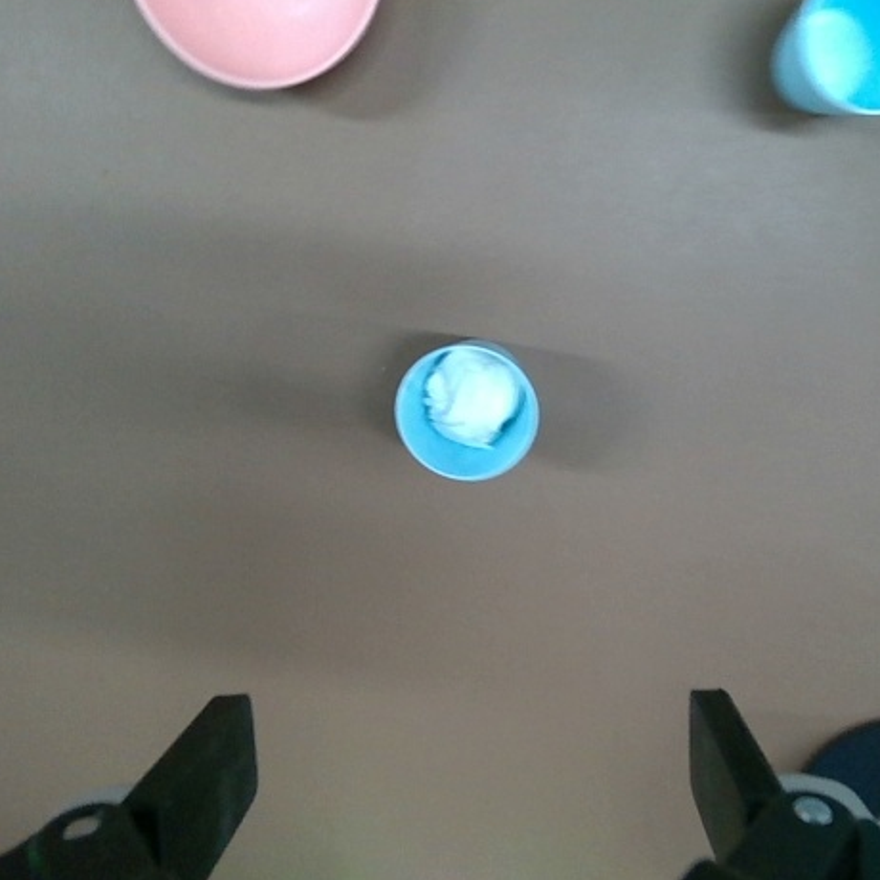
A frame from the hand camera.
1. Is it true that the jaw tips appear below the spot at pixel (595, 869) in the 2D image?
No
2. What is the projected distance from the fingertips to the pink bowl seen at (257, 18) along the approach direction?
286 mm
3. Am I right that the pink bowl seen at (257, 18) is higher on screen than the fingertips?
Yes
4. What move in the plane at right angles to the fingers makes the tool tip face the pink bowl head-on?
Left: 137 mm, up: 263 mm
